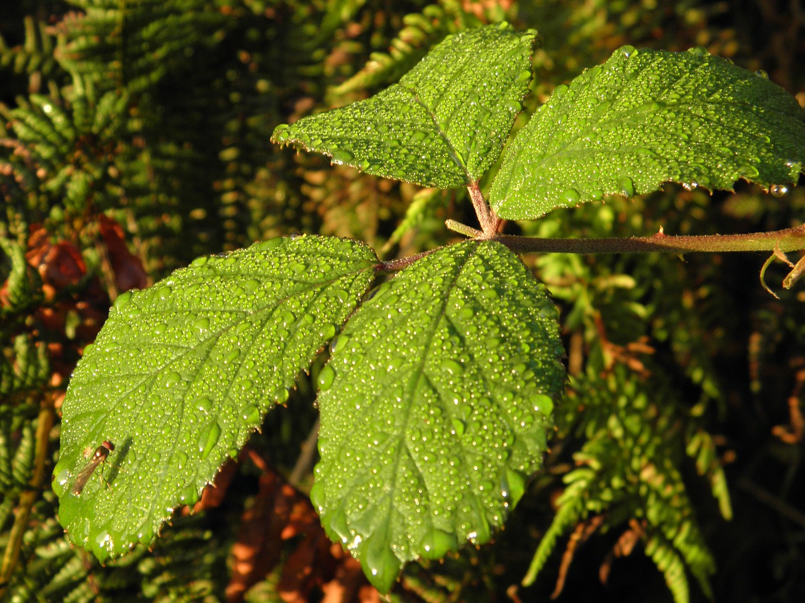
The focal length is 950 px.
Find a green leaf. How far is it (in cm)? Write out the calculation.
Location: (436, 407)
Edges: (366, 574), (502, 246)
Size in pixels = sqrt((502 - 366)^2 + (574 - 246)^2) = 355 px
Real size: about 4.9 cm
Depth = focal length * real size / size in pixels = 950 * 4.9 / 355 = 13.1 cm
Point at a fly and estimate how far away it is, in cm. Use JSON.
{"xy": [92, 465], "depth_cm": 14.3}
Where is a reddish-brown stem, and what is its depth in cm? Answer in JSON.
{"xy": [483, 211], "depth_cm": 15.5}
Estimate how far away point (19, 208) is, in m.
0.232
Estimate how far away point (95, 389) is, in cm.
14.7
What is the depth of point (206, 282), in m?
0.150
